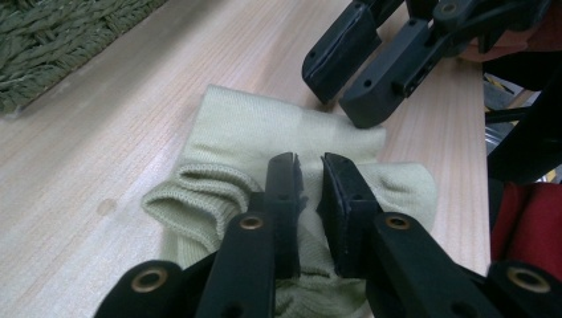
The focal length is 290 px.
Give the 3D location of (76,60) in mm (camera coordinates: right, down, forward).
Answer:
(-86, -41, 120)

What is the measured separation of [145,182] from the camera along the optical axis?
0.108 meters

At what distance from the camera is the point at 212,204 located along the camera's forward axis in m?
0.081

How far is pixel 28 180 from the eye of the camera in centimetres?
9.8

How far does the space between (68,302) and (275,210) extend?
7.0 centimetres

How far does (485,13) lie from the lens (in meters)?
0.104

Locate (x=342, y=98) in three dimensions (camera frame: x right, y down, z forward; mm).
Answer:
(24, -24, 113)

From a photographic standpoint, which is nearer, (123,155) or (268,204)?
(268,204)

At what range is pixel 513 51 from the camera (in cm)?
16.2

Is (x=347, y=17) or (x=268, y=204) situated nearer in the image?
(x=268, y=204)

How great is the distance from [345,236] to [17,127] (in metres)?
0.124

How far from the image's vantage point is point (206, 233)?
81 millimetres

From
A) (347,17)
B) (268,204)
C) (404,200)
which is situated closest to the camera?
(268,204)

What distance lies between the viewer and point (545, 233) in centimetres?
19.2

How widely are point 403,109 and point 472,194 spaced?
0.057 m

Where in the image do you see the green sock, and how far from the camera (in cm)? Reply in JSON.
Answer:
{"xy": [265, 153], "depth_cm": 10.0}

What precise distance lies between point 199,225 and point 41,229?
2.19 inches

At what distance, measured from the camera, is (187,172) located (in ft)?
0.282
